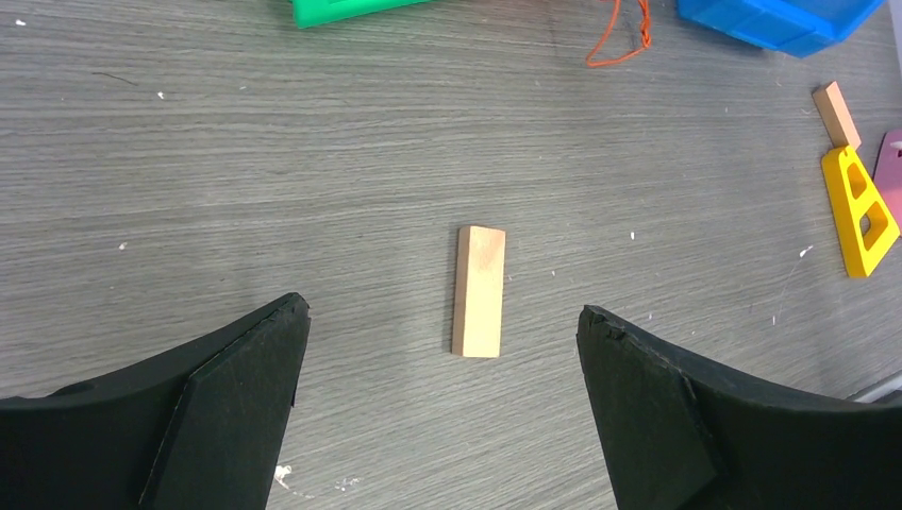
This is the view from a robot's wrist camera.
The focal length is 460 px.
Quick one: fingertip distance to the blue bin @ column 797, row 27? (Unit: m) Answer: About 0.422 m.
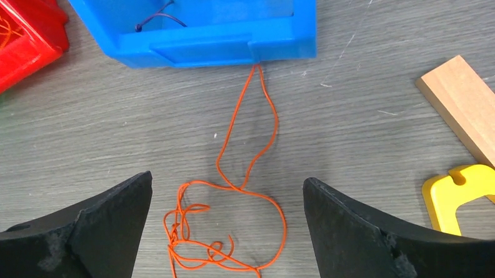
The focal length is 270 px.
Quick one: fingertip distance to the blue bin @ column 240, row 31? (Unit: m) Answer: About 0.094 m.
